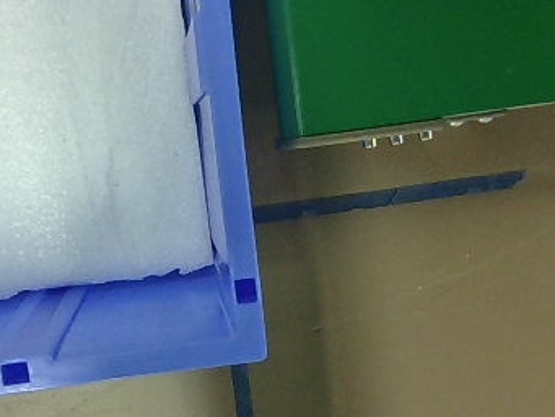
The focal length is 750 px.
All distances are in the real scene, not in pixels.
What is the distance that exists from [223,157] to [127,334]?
0.291 feet

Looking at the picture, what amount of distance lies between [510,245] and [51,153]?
0.274 metres

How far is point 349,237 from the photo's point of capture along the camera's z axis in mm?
450

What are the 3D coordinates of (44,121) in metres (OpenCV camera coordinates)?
(-0.120, -0.045, 0.384)

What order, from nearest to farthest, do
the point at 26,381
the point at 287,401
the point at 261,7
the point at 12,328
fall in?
1. the point at 26,381
2. the point at 12,328
3. the point at 261,7
4. the point at 287,401

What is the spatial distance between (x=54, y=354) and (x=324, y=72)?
0.179m

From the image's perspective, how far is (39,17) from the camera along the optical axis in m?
0.378

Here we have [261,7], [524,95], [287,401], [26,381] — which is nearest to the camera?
[26,381]

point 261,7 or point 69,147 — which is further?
point 261,7

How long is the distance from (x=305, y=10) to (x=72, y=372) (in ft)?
0.640

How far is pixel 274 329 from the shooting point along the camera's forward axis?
0.449 metres

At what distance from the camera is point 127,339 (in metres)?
0.313

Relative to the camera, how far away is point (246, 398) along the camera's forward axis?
45.1cm

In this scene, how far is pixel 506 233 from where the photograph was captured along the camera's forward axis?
1.522 ft

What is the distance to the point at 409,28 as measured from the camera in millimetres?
367

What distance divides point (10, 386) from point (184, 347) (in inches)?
2.77

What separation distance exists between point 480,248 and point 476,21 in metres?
0.148

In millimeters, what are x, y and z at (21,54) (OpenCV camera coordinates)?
(-129, -78, 379)

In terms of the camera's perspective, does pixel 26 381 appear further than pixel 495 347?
No

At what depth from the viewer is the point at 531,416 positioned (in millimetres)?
479

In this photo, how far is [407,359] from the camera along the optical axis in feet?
1.520

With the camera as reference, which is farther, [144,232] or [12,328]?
[144,232]

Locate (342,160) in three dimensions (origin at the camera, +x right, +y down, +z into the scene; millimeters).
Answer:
(38, -28, 444)
